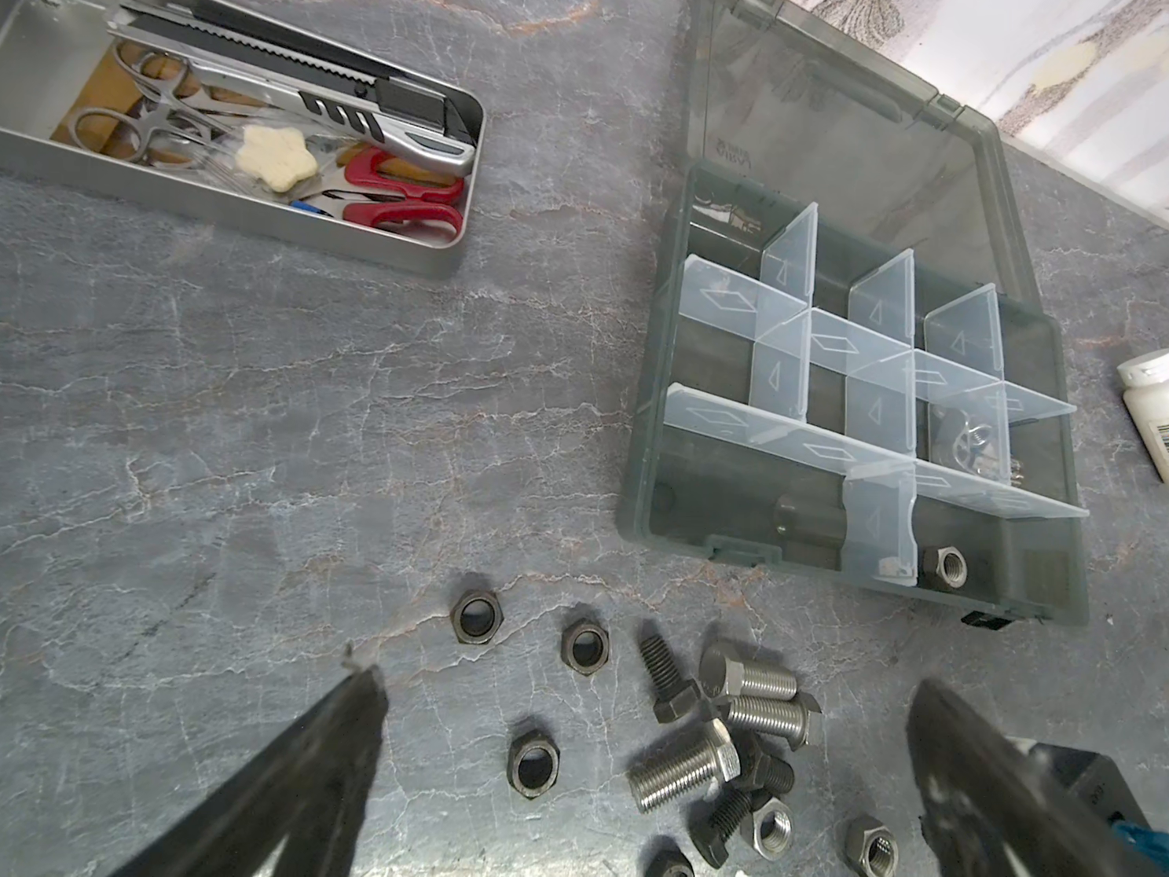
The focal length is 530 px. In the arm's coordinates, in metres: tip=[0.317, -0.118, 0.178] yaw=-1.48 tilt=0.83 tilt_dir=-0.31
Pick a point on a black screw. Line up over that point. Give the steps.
Black screw: pixel (708, 835)
Going straight down, the gripper lands at: (501, 617)
Error right in the picture ≈ 0.098 m
Error up in the picture ≈ -0.091 m
Picture right, in the arm's axes = (cos(yaw), sin(yaw)) = (cos(-1.48), sin(-1.48)) = (0.091, -0.996)
Picture up, in the arm's axes = (-sin(yaw), cos(yaw)) = (0.996, 0.091)
Move = error right · picture right + error up · picture up = 0.098 · (0.091, -0.996) + (-0.091) · (0.996, 0.091) = (-0.082, -0.106) m
Goal = tip + move = (0.317, -0.118) + (-0.082, -0.106) = (0.235, -0.224) m
Distance to move = √((-0.082)² + (-0.106)²) = 0.134 m
Already lined up (within 0.02 m)? 0.134 ≥ 0.02, so no
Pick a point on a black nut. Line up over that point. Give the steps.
Black nut: pixel (535, 754)
Going straight down, the gripper lands at: (501, 617)
Error right in the picture ≈ 0.019 m
Error up in the picture ≈ -0.055 m
Picture right, in the arm's axes = (cos(yaw), sin(yaw)) = (cos(-1.48), sin(-1.48)) = (0.091, -0.996)
Picture up, in the arm's axes = (-sin(yaw), cos(yaw)) = (0.996, 0.091)
Move = error right · picture right + error up · picture up = 0.019 · (0.091, -0.996) + (-0.055) · (0.996, 0.091) = (-0.053, -0.024) m
Goal = tip + move = (0.317, -0.118) + (-0.053, -0.024) = (0.264, -0.142) m
Distance to move = √((-0.053)² + (-0.024)²) = 0.058 m
Already lined up (within 0.02 m)? 0.058 ≥ 0.02, so no
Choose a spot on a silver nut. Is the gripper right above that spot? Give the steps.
Silver nut: pixel (870, 845)
Going straight down, the gripper lands at: (501, 617)
Error right in the picture ≈ 0.204 m
Error up in the picture ≈ -0.117 m
Picture right, in the arm's axes = (cos(yaw), sin(yaw)) = (cos(-1.48), sin(-1.48)) = (0.091, -0.996)
Picture up, in the arm's axes = (-sin(yaw), cos(yaw)) = (0.996, 0.091)
Move = error right · picture right + error up · picture up = 0.204 · (0.091, -0.996) + (-0.117) · (0.996, 0.091) = (-0.098, -0.214) m
Goal = tip + move = (0.317, -0.118) + (-0.098, -0.214) = (0.219, -0.332) m
Distance to move = √((-0.098)² + (-0.214)²) = 0.235 m
Lined up (within 0.02 m)? 0.235 ≥ 0.02, so no
